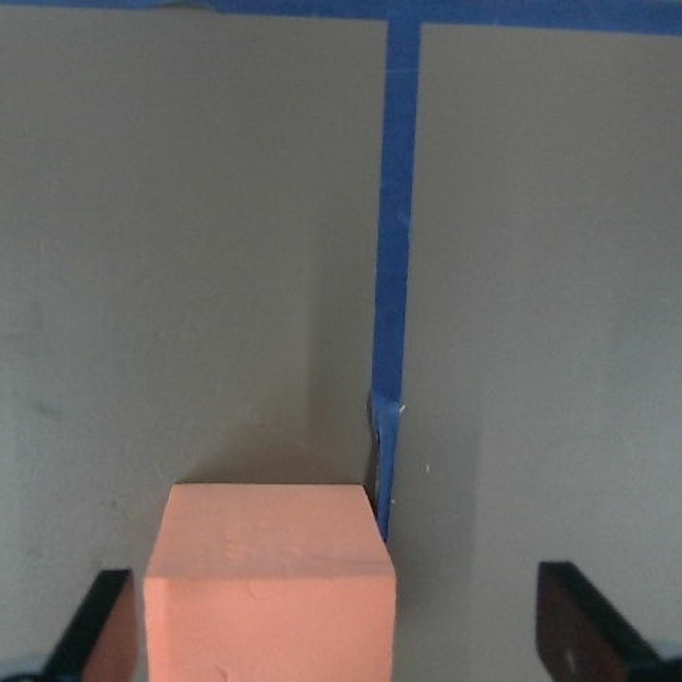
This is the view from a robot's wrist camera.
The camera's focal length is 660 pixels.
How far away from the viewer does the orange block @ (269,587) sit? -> 6 in
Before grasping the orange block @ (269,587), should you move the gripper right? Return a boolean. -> False
